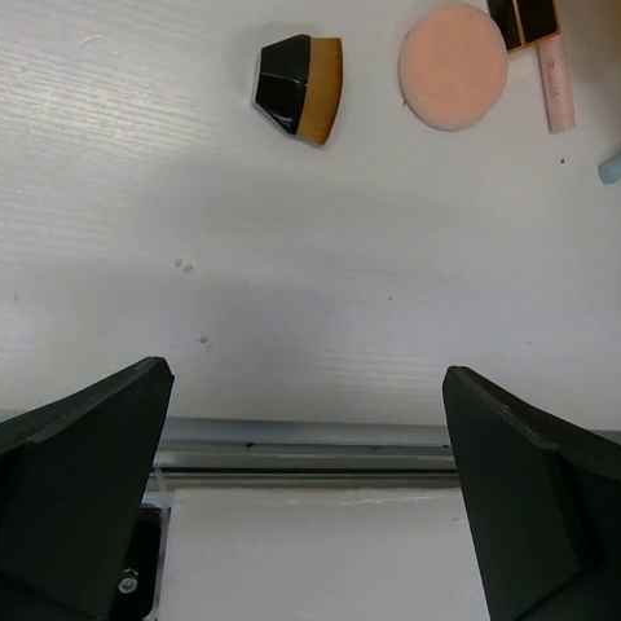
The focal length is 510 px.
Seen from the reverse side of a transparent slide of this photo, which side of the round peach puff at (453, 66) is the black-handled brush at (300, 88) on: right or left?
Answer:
right
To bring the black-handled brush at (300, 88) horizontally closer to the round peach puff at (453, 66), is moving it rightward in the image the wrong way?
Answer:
no
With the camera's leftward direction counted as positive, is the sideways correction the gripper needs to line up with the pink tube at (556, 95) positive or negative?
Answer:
negative
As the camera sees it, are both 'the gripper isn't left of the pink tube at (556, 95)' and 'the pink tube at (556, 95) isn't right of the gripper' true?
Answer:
no
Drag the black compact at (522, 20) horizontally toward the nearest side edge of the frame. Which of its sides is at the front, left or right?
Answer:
right
